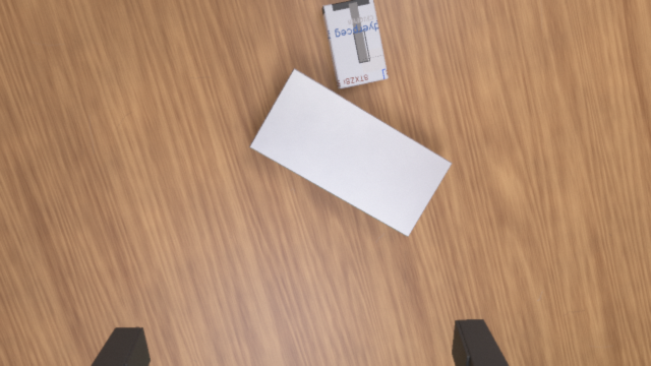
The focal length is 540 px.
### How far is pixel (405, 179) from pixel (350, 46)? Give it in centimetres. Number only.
10.2

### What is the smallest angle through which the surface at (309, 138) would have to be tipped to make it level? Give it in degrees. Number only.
0

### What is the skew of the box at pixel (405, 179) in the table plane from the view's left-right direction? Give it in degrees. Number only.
30

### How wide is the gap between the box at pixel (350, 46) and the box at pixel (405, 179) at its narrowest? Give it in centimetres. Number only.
0.5

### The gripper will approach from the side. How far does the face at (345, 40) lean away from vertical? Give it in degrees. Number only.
90

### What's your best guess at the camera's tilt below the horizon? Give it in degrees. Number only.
81

